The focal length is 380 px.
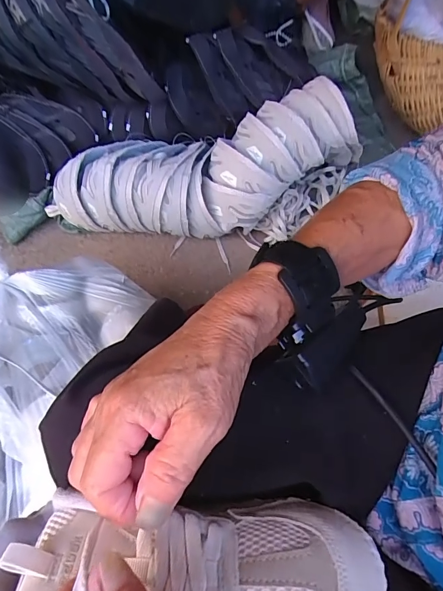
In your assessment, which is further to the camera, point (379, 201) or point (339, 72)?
point (339, 72)

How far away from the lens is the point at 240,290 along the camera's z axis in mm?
218

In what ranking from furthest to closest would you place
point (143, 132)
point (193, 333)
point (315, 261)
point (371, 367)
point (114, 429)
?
1. point (143, 132)
2. point (371, 367)
3. point (315, 261)
4. point (193, 333)
5. point (114, 429)

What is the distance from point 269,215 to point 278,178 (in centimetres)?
7.3

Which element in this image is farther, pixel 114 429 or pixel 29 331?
pixel 29 331

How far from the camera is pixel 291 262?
0.743 feet

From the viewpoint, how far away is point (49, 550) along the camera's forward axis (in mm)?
200

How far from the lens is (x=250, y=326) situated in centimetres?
21.0

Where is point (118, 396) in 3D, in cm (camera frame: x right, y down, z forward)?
(-5.1, 5.0, 18.7)

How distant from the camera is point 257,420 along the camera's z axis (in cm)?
24.6

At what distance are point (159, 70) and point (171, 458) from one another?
68.0 centimetres

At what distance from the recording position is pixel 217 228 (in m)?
0.65

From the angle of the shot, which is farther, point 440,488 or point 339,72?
point 339,72

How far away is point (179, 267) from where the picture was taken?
2.234 feet

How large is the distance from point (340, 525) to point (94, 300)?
35.2 centimetres

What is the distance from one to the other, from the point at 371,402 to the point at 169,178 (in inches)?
18.65

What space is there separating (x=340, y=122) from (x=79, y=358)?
21.34 inches

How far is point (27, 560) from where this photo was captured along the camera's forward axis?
7.46 inches

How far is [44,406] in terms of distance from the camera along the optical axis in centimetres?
41.0

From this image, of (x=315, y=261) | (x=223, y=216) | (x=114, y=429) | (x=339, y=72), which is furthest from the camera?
(x=339, y=72)

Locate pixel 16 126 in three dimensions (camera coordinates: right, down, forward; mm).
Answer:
(-361, -297, 669)

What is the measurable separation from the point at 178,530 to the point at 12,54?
0.67 m

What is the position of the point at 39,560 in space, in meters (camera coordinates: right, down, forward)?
(-0.092, 0.134, 0.192)
